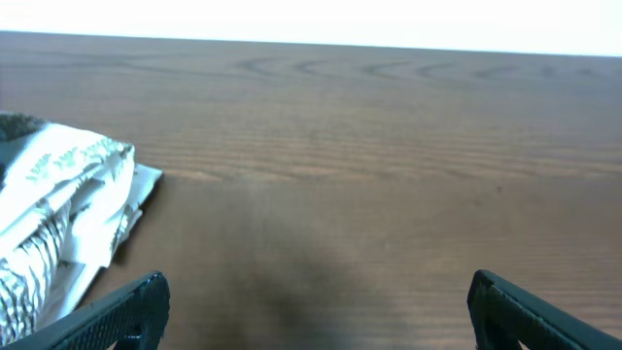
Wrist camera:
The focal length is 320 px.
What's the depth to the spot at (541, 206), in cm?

32.4 centimeters

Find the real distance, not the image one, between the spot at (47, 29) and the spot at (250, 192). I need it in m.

0.515 meters

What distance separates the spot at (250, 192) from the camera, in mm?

306 millimeters

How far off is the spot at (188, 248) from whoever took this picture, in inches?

10.1 inches

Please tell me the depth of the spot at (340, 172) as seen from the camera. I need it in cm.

33.6 centimeters

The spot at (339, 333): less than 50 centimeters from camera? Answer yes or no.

Yes

